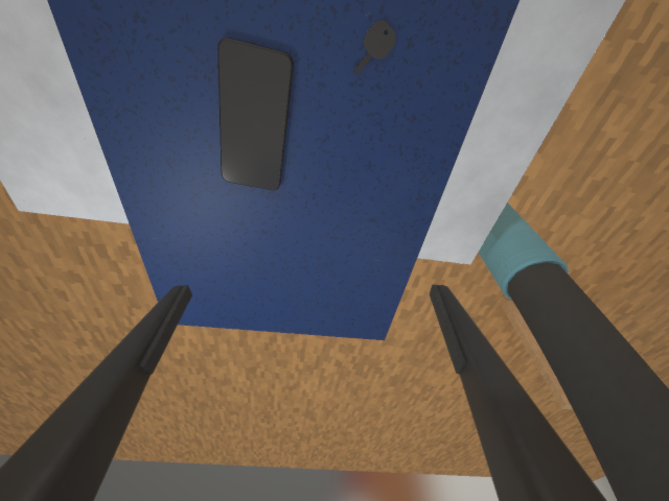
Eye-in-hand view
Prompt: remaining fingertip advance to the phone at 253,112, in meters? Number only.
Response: 0.234

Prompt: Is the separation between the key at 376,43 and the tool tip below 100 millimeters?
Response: no

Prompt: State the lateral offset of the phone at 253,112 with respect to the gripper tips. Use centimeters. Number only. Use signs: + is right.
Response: -7.2

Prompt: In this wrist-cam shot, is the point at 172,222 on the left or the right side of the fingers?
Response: left

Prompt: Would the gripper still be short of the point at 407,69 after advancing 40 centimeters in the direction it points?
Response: no

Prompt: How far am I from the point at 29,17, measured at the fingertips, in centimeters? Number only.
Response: 36.4

